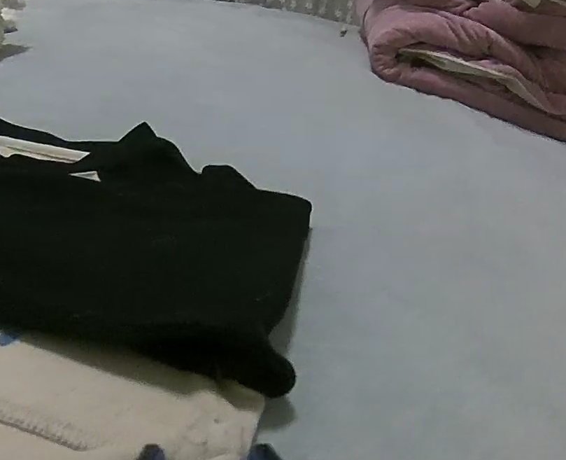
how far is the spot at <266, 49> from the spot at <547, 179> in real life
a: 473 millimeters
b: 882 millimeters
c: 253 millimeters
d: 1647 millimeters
a
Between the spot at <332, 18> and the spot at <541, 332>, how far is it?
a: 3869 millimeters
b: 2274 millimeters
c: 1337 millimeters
b
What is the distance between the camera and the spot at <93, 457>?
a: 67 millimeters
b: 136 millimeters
b
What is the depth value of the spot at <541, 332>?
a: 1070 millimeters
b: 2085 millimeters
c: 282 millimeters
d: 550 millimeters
c
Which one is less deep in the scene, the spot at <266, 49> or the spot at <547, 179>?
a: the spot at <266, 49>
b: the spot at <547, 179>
b
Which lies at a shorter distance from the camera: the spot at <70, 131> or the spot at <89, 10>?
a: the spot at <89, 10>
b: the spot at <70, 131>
b
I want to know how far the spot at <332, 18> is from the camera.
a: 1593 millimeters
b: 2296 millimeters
b
